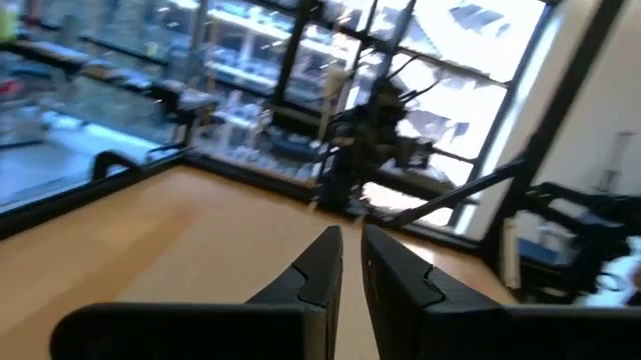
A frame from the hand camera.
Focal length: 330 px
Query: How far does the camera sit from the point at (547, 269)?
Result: 29.3 inches
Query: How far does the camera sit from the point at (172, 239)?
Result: 17.7 inches
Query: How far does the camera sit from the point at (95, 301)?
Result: 12.4 inches
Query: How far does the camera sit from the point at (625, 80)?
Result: 98.5 inches
